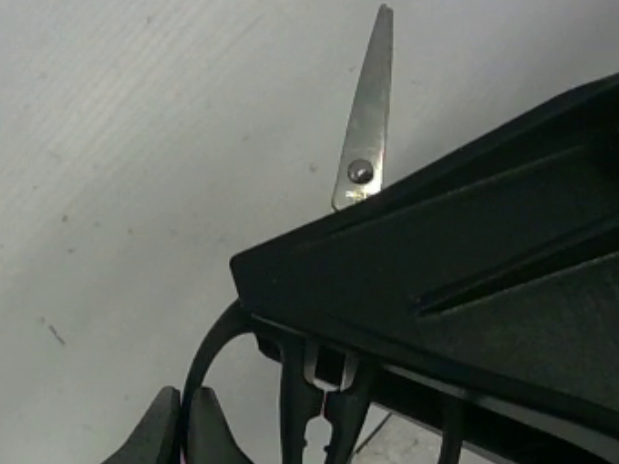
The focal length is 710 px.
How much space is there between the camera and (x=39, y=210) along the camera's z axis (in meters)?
0.328

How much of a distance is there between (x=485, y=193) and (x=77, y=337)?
0.249 metres

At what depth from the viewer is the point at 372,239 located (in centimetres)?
13.7

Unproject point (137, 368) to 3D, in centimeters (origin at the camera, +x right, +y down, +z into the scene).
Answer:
(-8.4, 6.7, 33.7)

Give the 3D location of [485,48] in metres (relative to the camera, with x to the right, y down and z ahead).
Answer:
(0.085, -0.090, 0.375)

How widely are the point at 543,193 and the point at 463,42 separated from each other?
0.256m

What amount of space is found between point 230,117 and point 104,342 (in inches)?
4.92

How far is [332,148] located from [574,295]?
240mm

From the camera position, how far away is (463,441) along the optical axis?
153 mm

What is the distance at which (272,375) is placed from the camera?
0.351m

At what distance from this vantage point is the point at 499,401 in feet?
0.392

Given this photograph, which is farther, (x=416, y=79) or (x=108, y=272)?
(x=416, y=79)

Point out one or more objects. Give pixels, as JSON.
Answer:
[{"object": "blade", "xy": [366, 97]}]

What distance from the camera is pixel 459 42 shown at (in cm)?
37.3

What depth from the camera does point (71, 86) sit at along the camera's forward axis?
332mm

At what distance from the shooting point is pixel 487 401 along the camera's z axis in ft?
0.402

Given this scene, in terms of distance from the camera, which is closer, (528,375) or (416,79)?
(528,375)
